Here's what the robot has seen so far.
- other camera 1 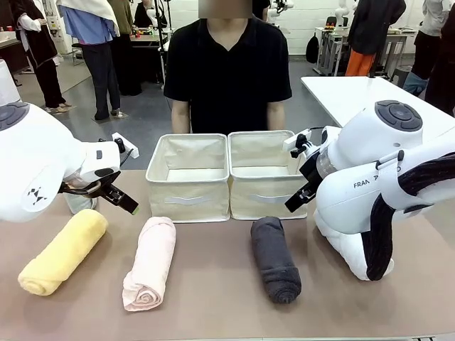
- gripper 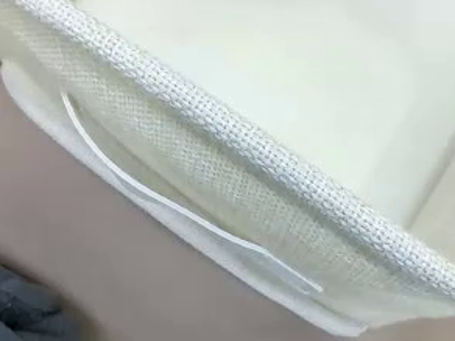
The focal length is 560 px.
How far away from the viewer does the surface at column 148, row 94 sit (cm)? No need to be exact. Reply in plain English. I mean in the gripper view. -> 12 cm from the camera.
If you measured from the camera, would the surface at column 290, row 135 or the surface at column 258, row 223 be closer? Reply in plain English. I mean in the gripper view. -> Going with the surface at column 258, row 223.
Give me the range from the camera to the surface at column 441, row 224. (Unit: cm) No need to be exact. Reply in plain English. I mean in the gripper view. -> That's 22 cm.
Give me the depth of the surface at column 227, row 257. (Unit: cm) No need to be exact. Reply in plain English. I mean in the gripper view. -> Around 24 cm.
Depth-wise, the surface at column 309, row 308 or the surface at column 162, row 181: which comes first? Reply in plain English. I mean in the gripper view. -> The surface at column 162, row 181, by the look of it.
